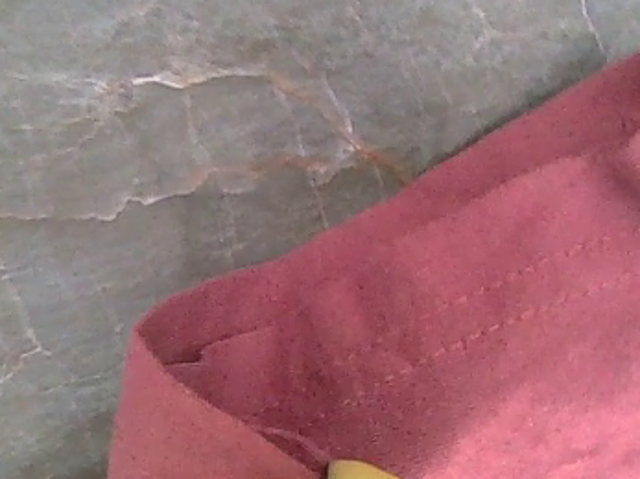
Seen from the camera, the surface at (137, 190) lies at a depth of 134 mm.
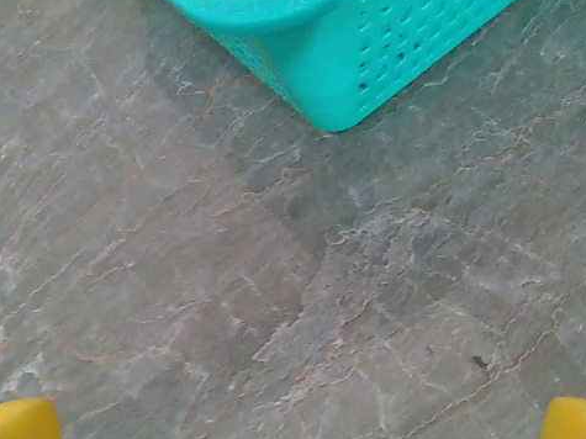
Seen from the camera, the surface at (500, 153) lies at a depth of 214 mm.
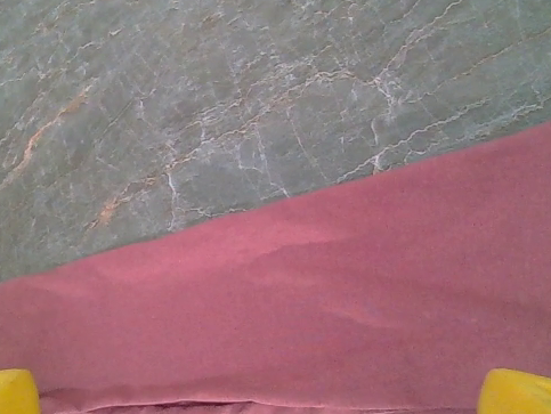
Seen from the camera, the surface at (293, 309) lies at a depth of 247 mm.
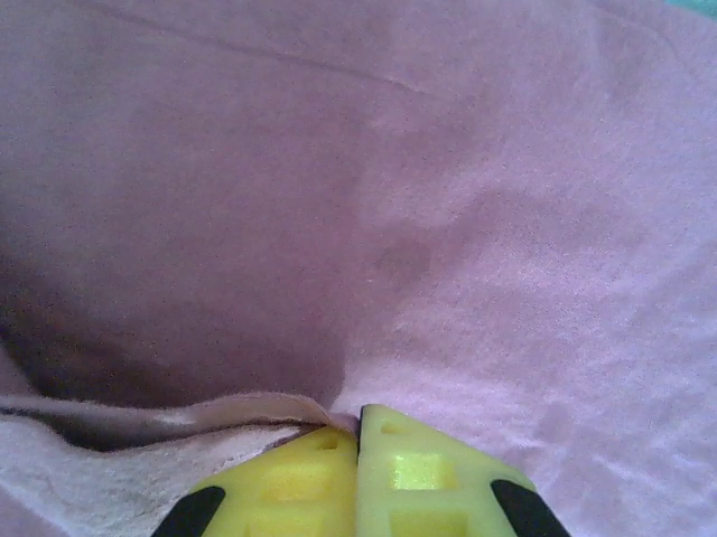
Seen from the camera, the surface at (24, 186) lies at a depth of 97 mm.
